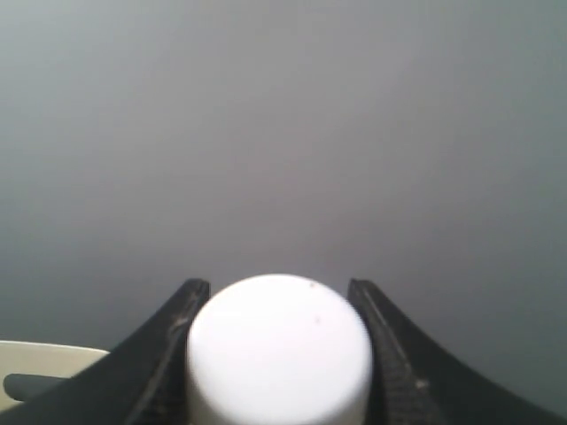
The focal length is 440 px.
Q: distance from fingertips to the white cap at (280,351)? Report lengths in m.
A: ~0.039 metres
